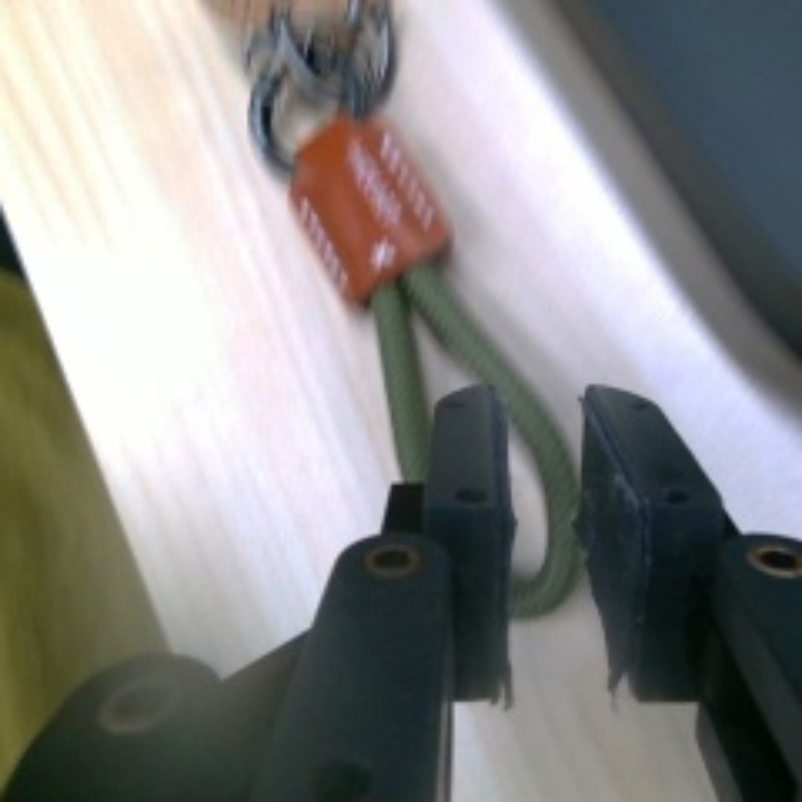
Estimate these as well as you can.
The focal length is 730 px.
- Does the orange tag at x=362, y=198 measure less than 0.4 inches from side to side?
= No
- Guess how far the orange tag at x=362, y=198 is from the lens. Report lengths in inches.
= 6
